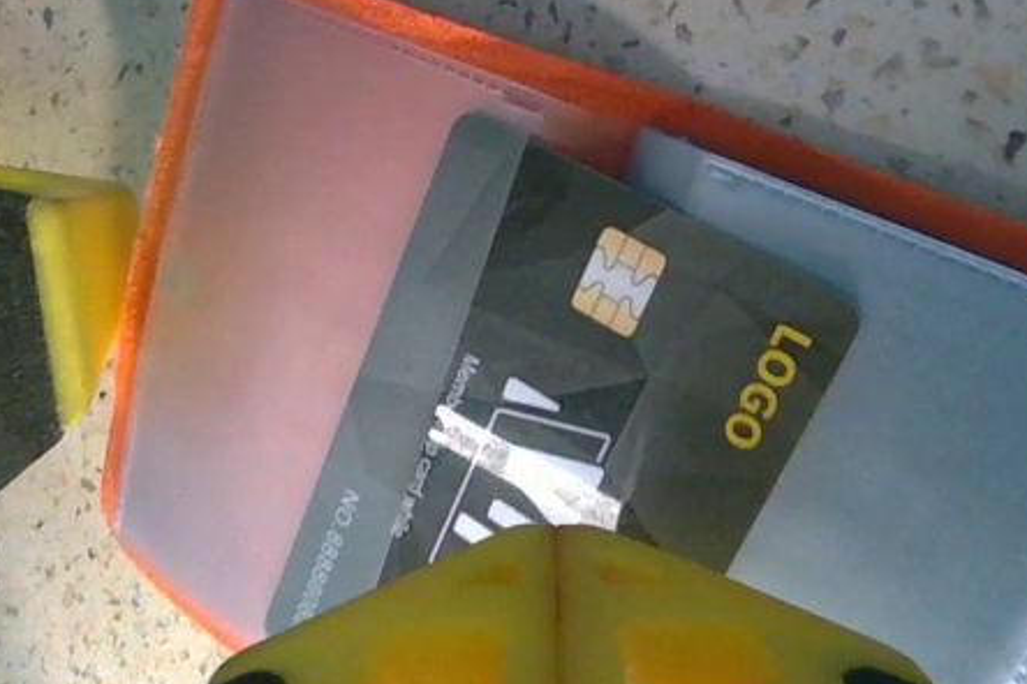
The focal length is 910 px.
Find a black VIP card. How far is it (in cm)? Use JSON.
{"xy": [627, 368], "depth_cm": 10.7}
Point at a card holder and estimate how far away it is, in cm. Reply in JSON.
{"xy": [1018, 465], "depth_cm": 9.1}
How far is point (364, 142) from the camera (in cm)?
12.4
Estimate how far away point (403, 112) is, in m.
0.121
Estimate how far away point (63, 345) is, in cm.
12.4
